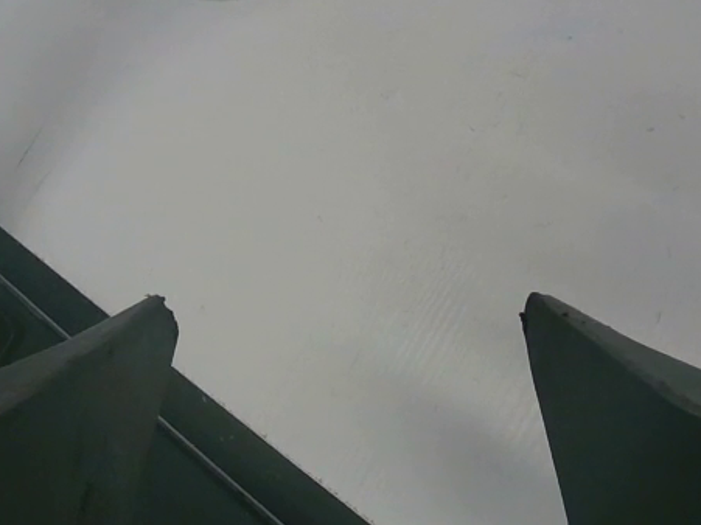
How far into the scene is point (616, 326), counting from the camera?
Roughly 30.3 cm from the viewpoint.
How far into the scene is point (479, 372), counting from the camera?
Roughly 32.5 cm from the viewpoint.
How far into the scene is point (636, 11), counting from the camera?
Roughly 34.2 cm from the viewpoint.
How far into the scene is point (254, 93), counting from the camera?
Roughly 44.3 cm from the viewpoint.
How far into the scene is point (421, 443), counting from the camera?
Roughly 32.9 cm from the viewpoint.
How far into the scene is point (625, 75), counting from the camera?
Roughly 33.4 cm from the viewpoint.
